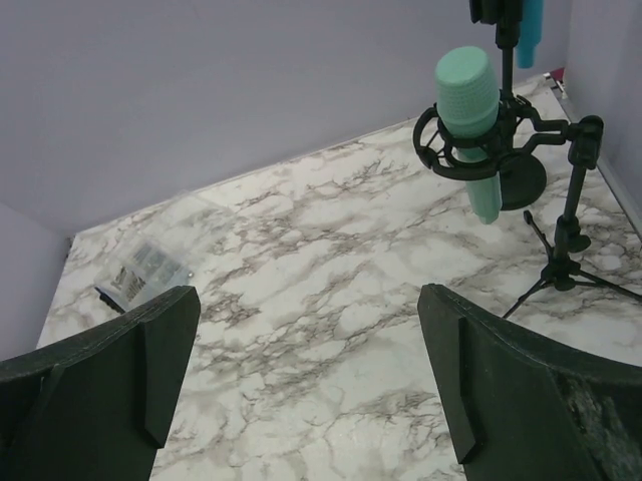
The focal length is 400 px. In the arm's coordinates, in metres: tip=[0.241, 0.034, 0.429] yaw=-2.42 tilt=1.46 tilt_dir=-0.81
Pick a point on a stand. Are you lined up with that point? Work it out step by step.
Stand: at (560, 273)
Going straight down, the gripper lands at: (445, 435)
Gap right in the image ≈ 0.169 m
Gap up in the image ≈ 0.160 m
Image right, in the arm's axes = (cos(yaw), sin(yaw)) = (cos(-2.42), sin(-2.42)) = (-0.751, -0.661)
Image up, in the arm's axes = (-sin(yaw), cos(yaw)) = (0.661, -0.751)
Move = gap right * image right + gap up * image up = 0.169 * (-0.751, -0.661) + 0.160 * (0.661, -0.751) = (-0.021, -0.232) m
Target = tip + move = (0.241, 0.034) + (-0.021, -0.232) = (0.220, -0.198) m
Length of the move = sqrt((-0.021)^2 + (-0.232)^2) = 0.233 m
Lined up (within 0.02 m)? 0.233 >= 0.02, so no
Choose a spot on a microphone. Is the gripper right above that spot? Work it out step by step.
Microphone: at (464, 74)
Going straight down, the gripper lands at: (445, 435)
Gap right in the image ≈ 0.087 m
Gap up in the image ≈ 0.176 m
Image right, in the arm's axes = (cos(yaw), sin(yaw)) = (cos(-2.42), sin(-2.42)) = (-0.751, -0.661)
Image up, in the arm's axes = (-sin(yaw), cos(yaw)) = (0.661, -0.751)
Move = gap right * image right + gap up * image up = 0.087 * (-0.751, -0.661) + 0.176 * (0.661, -0.751) = (0.051, -0.190) m
Target = tip + move = (0.241, 0.034) + (0.051, -0.190) = (0.292, -0.156) m
Length of the move = sqrt(0.051^2 + (-0.190)^2) = 0.197 m
Lined up (within 0.02 m)? 0.197 >= 0.02, so no
